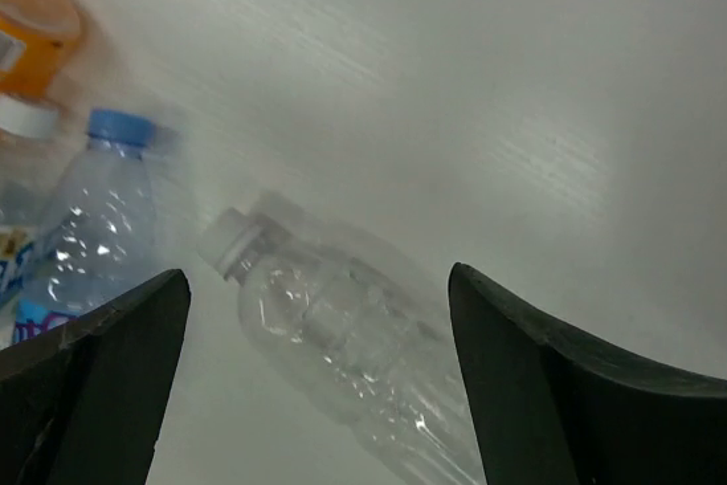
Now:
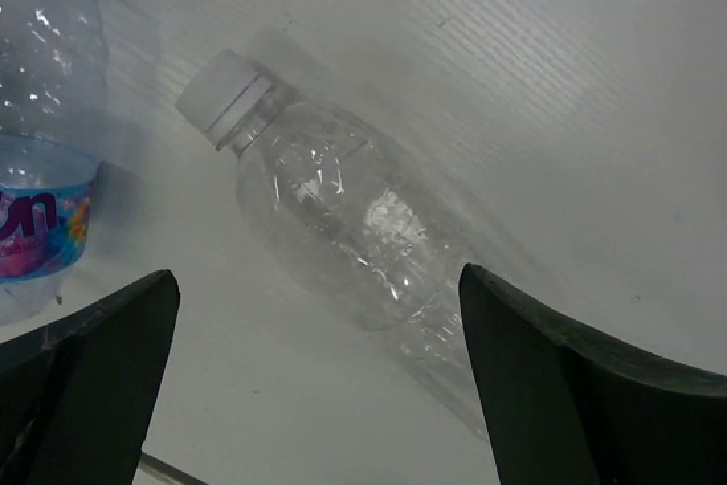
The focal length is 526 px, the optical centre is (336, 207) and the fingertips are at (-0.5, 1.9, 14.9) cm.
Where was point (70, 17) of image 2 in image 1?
[132, 193]
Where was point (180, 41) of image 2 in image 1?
[208, 204]
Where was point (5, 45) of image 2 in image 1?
[87, 216]
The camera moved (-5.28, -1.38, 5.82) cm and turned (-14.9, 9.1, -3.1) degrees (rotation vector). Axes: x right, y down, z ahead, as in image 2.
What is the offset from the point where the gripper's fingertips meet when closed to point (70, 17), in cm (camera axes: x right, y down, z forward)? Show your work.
Match in image 1: (132, 193)
Lens distortion: small
With the camera's turn undone = (132, 193) rotated by (14.9, -9.1, 3.1) degrees = (21, 29)
Shift in x = 21 - 70 = -49 px
Pixels from centre = 21 - 336 = -315 px
Depth = (focal length · move right - pixels from centre · move ahead) / shift = (526 · (-5.28) - (-315) · 5.82) / (-49) = (-2777.28 - (-1833.3)) / (-49) = -943.98 / (-49) = 19.3 cm
Right of the camera = (x - centre x) · depth / focal length = (70 - 336) · 19.3 / 526 = -9.8 cm
Down from the camera = (y - centre y) · depth / focal length = (17 - 207) · 19.3 / 526 = -7.0 cm
From the fingertips = (right, down, depth) - fingertips = (-9.8, -7.0, 19.3) - (-0.5, 1.9, 14.9) = (-9.3, -8.9, 4.4) cm
Is that point where the fingertips would close? no
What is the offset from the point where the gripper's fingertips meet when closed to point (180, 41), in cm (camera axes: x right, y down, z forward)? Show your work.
Match in image 1: (208, 204)
Lens distortion: small
With the camera's turn undone = (208, 204) rotated by (14.9, -9.1, 3.1) degrees = (112, 49)
Shift in x = 112 - 180 = -68 px
Pixels from centre = 112 - 336 = -224 px
Depth = (focal length · move right - pixels from centre · move ahead) / shift = (526 · (-5.28) - (-224) · 5.82) / (-68) = (-2777.28 - (-1303.68)) / (-68) = -1473.6 / (-68) = 21.7 cm
Right of the camera = (x - centre x) · depth / focal length = (180 - 336) · 21.7 / 526 = -6.4 cm
Down from the camera = (y - centre y) · depth / focal length = (41 - 207) · 21.7 / 526 = -6.8 cm
From the fingertips = (right, down, depth) - fingertips = (-6.4, -6.8, 21.7) - (-0.5, 1.9, 14.9) = (-5.9, -8.7, 6.8) cm
Is that point where the fingertips would close? no
